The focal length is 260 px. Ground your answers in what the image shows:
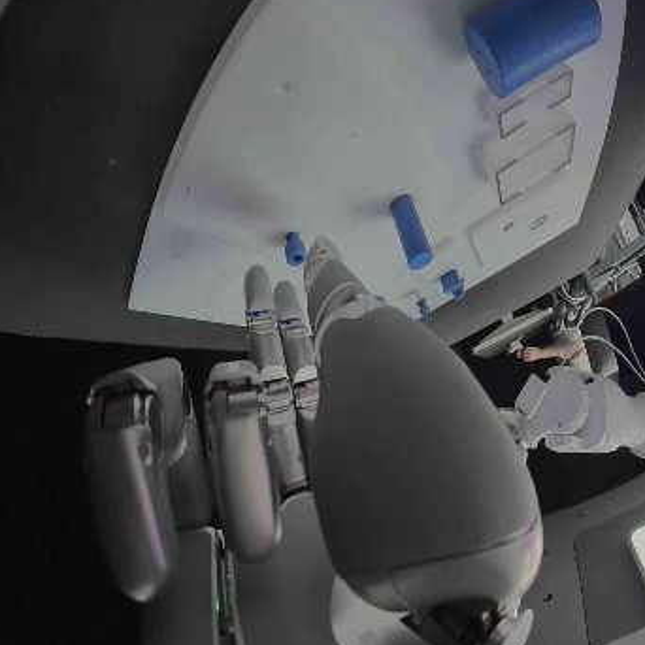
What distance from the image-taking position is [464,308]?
447 mm

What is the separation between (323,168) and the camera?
0.12 meters

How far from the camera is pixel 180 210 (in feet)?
0.39

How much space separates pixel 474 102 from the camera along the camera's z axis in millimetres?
108

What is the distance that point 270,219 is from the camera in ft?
0.47

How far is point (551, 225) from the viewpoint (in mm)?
227

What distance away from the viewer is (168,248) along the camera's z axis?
0.479 feet

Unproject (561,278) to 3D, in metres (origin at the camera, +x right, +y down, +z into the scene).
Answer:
(0.600, -0.101, 0.458)

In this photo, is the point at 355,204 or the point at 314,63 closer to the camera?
the point at 314,63

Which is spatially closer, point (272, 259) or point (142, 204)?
point (142, 204)

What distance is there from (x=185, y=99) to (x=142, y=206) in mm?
61

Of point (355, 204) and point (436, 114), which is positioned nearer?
point (436, 114)

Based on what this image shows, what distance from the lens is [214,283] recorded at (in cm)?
18.6

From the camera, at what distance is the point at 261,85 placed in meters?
0.08

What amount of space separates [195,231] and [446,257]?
0.752ft

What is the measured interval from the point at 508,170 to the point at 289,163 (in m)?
0.14

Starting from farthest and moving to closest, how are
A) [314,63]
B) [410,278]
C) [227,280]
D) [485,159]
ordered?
1. [410,278]
2. [227,280]
3. [485,159]
4. [314,63]

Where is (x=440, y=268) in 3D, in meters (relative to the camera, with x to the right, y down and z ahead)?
(0.129, -0.049, 0.258)

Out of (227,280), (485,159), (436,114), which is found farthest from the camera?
(227,280)

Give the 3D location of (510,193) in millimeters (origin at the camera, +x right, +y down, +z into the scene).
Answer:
(138, -81, 148)

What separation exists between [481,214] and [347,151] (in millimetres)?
155

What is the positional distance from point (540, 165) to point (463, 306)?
32.7 cm

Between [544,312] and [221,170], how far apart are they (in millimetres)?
1918
